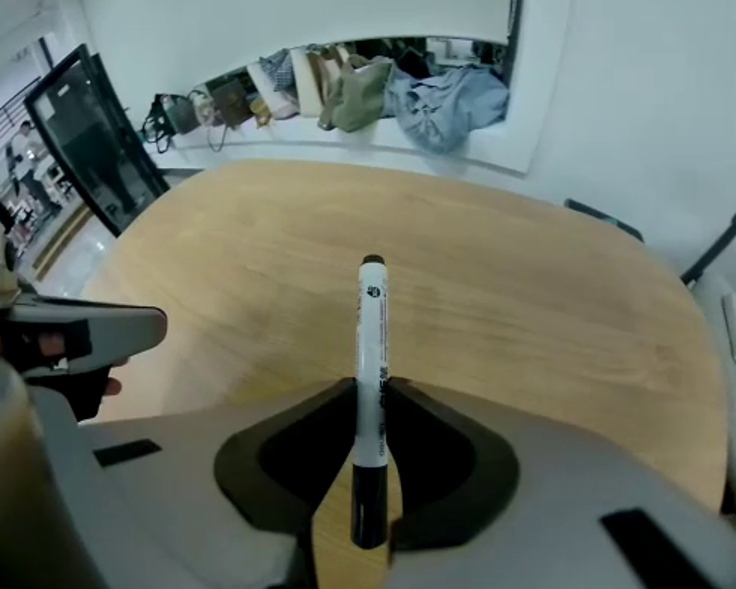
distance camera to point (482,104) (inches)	19
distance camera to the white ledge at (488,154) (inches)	21
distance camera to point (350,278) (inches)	8
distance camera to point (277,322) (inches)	8
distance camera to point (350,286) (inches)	8
